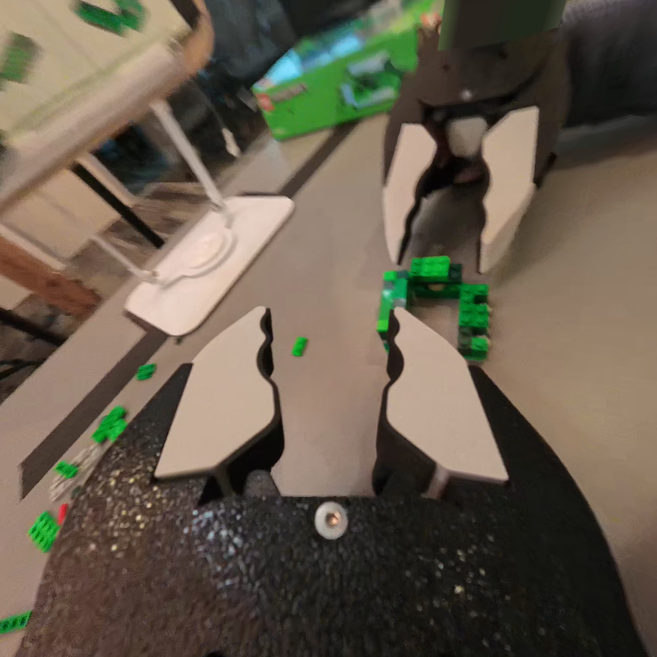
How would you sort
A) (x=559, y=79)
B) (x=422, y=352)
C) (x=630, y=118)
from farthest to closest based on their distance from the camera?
(x=630, y=118)
(x=559, y=79)
(x=422, y=352)

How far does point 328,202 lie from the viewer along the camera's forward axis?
0.333 meters

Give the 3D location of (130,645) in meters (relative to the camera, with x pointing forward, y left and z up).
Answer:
(0.037, 0.027, -0.043)

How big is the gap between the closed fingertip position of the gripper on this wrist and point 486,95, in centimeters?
16.0

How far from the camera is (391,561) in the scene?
0.045m

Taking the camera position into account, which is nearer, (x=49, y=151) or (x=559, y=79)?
(x=559, y=79)

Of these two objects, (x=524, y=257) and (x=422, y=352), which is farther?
(x=524, y=257)

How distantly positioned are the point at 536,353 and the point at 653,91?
0.658ft

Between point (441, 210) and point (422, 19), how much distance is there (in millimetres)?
264

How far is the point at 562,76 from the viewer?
14.9cm

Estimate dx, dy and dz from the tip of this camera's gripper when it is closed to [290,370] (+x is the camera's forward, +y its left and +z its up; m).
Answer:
(0.075, 0.031, -0.042)

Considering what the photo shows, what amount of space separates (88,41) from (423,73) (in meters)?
0.264

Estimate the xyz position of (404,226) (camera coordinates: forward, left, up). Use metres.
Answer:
(0.197, -0.055, 0.073)

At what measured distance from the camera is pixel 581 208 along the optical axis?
20.1 cm

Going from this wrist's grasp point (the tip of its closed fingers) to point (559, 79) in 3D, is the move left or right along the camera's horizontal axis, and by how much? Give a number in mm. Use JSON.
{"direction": "right", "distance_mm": 125}

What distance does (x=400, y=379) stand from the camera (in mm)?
85

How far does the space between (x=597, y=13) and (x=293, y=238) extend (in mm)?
270

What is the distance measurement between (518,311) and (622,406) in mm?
69

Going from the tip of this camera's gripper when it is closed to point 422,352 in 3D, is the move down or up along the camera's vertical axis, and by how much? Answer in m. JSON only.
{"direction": "down", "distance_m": 0.017}

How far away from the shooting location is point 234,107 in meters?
2.924

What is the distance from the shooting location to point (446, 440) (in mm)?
68

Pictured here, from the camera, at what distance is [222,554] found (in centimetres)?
4.5

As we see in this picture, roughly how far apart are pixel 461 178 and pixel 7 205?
0.359 metres

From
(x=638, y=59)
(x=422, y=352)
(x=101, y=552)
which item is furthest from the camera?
(x=638, y=59)

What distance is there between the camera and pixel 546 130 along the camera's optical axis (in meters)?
0.154

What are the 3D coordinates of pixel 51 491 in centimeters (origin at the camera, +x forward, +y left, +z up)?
(23.3, 23.4, -13.8)

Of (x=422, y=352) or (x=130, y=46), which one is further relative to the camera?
(x=130, y=46)
